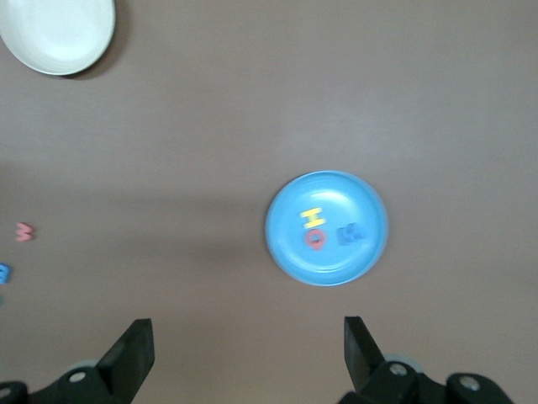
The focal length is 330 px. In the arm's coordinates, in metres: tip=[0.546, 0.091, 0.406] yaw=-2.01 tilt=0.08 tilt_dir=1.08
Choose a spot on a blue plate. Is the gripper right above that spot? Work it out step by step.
Blue plate: pixel (282, 244)
Where the gripper would land: (281, 212)
Gap right in the picture: about 0.000 m
Gap up in the picture: about -0.057 m
Picture right, in the arm's axes = (cos(yaw), sin(yaw)) = (cos(-2.01), sin(-2.01)) = (-0.425, -0.905)
Picture up, in the arm's axes = (-sin(yaw), cos(yaw)) = (0.905, -0.425)
Move = gap right * picture right + gap up * picture up = 0.000 * (-0.425, -0.905) + (-0.057) * (0.905, -0.425) = (-0.052, 0.024) m
Goal = tip + move = (0.546, 0.091) + (-0.052, 0.024) = (0.494, 0.115) m
Distance to move = sqrt((-0.052)^2 + 0.024^2) = 0.057 m
Lined up (within 0.02 m)? 0.057 >= 0.02, so no
